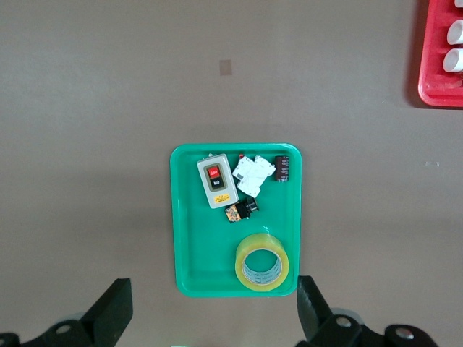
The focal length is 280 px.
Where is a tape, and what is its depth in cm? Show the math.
Location: (259, 281)
Edge pixels: (262, 233), (262, 290)
Size in pixels = 290 - 233 = 57 px
True size ≈ 11.6 cm
Depth = focal length × true size / size in pixels = 280 × 11.6 / 57 = 57.0 cm
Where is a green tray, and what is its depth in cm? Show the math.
Location: (206, 240)
Edge pixels: (235, 143), (235, 296)
Size in pixels = 296 - 143 = 153 px
True size ≈ 33.2 cm
Depth = focal length × true size / size in pixels = 280 × 33.2 / 153 = 60.8 cm
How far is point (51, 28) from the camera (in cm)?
54.6
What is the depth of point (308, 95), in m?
0.566
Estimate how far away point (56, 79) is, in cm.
56.3
